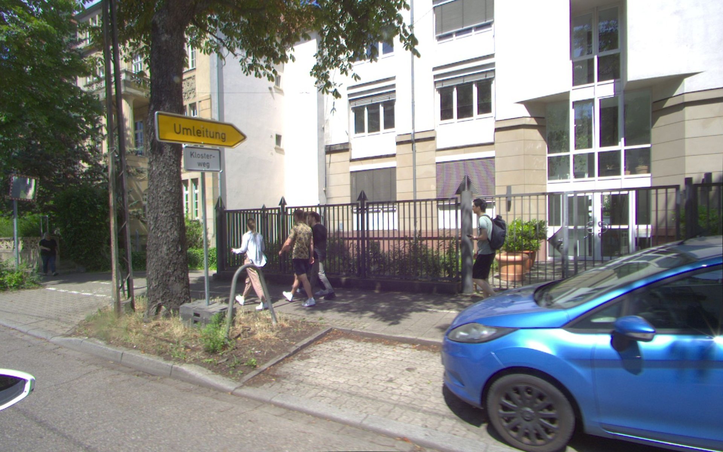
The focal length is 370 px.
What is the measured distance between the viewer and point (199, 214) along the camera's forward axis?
2060 cm

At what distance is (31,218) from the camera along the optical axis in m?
19.2

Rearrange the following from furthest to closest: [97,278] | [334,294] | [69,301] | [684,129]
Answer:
[97,278] > [684,129] > [69,301] > [334,294]

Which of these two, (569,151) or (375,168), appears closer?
(569,151)

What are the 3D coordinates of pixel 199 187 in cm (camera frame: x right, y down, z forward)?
(-907, -245, 2061)

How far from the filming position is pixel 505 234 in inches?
233

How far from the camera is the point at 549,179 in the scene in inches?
524

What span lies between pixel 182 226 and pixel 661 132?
13.2 metres

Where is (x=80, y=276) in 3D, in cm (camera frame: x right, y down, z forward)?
(-996, 149, 1309)

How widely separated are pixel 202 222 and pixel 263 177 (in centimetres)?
479

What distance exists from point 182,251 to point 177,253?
124 millimetres

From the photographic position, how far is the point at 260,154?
22.8 m

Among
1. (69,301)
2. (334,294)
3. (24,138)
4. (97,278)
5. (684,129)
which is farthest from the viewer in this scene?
(24,138)

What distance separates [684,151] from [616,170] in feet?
11.4

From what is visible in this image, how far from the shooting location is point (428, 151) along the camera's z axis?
46.3 ft

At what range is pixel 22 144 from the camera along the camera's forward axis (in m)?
14.0

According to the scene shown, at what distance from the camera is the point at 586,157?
1330 centimetres

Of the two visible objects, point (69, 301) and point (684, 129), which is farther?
point (684, 129)

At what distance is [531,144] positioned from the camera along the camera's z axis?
12.5 metres

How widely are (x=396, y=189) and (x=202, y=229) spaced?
11397 millimetres

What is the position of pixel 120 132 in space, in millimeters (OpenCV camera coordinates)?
(-4164, -1662, 6370)

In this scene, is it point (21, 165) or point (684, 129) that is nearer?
point (684, 129)

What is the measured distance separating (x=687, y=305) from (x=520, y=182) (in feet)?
32.1
